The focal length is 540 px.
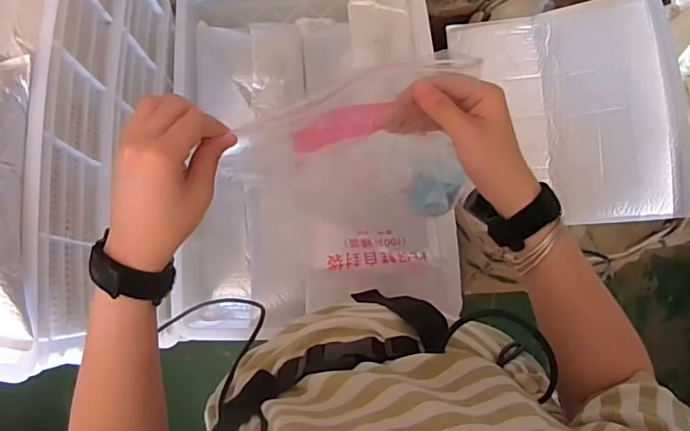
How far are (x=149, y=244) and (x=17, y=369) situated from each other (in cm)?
22.5

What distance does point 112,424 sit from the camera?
0.346 m

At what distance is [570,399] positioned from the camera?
0.385 metres

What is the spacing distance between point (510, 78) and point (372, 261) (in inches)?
18.83

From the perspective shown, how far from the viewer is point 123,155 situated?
334 millimetres

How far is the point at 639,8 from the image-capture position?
2.559ft

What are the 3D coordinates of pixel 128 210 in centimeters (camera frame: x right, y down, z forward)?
(-14.1, -0.1, 33.3)

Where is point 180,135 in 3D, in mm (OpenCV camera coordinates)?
(-107, -51, 335)

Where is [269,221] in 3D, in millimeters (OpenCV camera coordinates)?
(-110, 9, 778)

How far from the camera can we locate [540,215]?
0.397 meters

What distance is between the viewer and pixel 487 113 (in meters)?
0.383

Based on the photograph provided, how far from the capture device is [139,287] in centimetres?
34.9

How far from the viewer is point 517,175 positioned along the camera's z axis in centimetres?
39.2

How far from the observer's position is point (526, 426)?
25.3 cm
